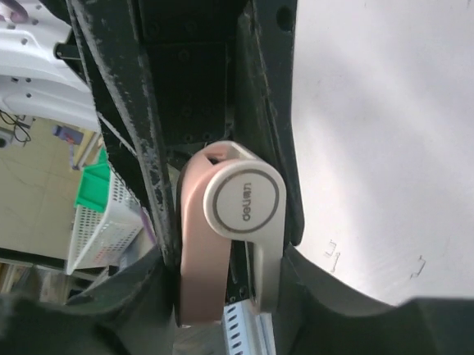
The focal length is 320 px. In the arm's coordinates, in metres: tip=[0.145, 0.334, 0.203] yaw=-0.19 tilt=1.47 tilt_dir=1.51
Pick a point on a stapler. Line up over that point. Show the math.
Stapler: at (228, 238)
Where the gripper would land: (409, 296)
Error right in the picture ≈ 0.038 m, ignoring height (the point only appears left of the landing spot because of the viewpoint)
Error up in the picture ≈ -0.020 m, ignoring height (the point only appears above the landing spot because of the viewpoint)
Picture right, in the arm's axes = (cos(yaw), sin(yaw)) = (cos(-0.19), sin(-0.19)) = (0.982, -0.189)
Picture up, in the arm's axes = (-sin(yaw), cos(yaw)) = (0.189, 0.982)
Move = error right × picture right + error up × picture up = 0.038 × (0.982, -0.189) + (-0.020) × (0.189, 0.982) = (0.034, -0.027) m
Target = tip + move = (0.145, 0.334) + (0.034, -0.027) = (0.179, 0.307) m
Length of the move = √(0.034² + (-0.027)²) = 0.043 m
Already lined up (within 0.02 m)? 0.043 ≥ 0.02, so no
